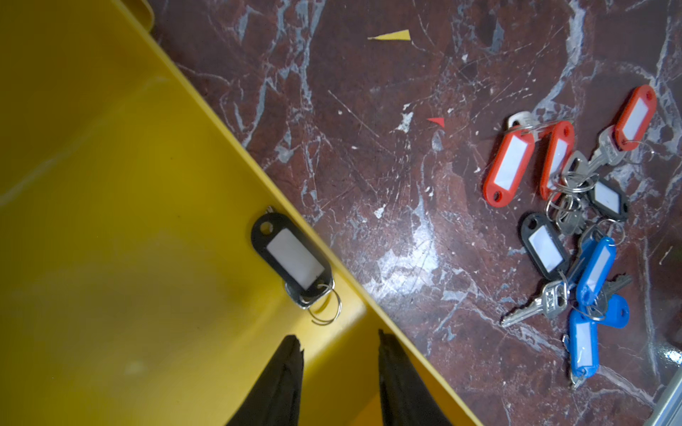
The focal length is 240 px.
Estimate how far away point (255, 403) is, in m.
0.062
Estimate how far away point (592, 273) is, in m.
0.162
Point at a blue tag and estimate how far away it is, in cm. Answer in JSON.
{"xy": [597, 268], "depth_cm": 16.3}
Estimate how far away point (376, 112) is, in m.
0.132
